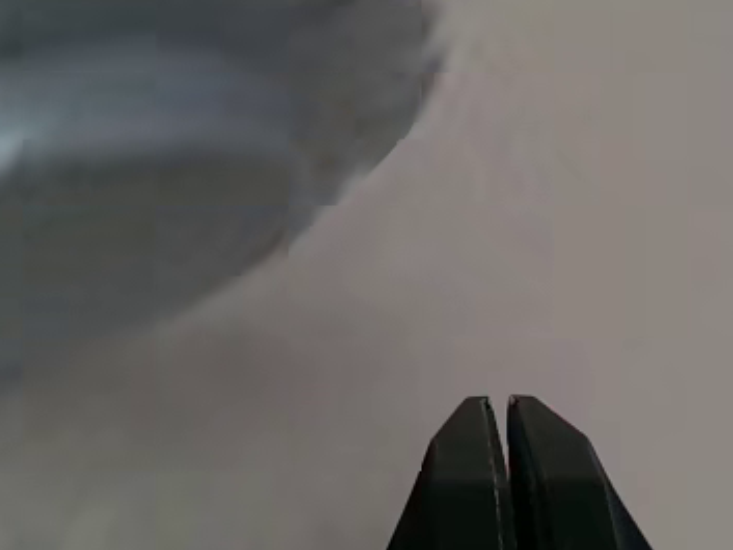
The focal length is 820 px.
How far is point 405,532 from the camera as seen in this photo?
7.6 cm

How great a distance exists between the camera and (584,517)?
71 mm

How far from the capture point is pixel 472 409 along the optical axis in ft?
0.295

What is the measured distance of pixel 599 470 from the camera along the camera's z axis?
7.8 cm

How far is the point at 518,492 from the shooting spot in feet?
0.259

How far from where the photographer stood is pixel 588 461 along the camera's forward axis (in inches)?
3.10
